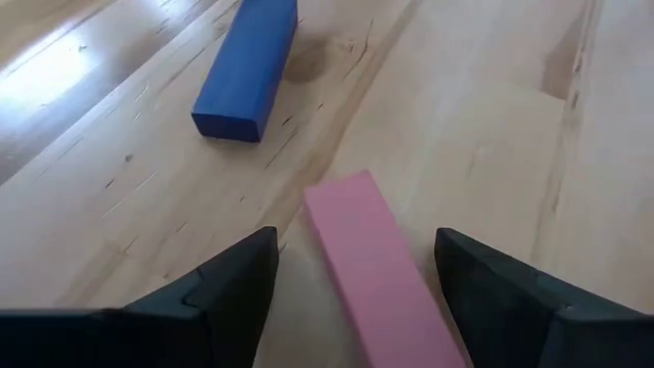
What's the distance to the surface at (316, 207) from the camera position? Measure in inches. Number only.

4.1

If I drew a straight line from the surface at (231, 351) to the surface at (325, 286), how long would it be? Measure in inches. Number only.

1.4

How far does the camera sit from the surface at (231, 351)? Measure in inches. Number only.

2.7

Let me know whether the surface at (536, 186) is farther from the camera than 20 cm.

Nope

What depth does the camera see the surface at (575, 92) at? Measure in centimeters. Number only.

13.4

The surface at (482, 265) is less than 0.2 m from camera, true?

Yep

